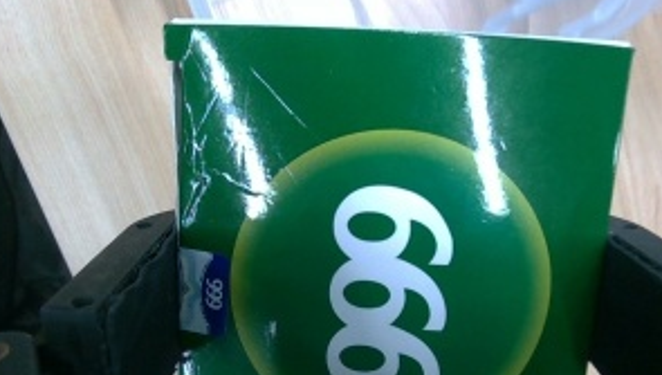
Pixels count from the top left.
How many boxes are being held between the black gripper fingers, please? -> Just one
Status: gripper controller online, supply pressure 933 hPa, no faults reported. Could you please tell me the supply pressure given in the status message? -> 933 hPa
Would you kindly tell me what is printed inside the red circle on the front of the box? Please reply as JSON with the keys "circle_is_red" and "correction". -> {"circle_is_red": false, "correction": "The circle is green with a yellowish-green edge, and it has large white digits printed inside it."}
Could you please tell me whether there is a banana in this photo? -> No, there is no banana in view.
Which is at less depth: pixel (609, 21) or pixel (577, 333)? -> Pixel (577, 333) is in front.
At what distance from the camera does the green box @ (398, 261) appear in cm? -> It's 8.1 centimetres away.
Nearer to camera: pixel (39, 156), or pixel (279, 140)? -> Pixel (279, 140) sits closer.
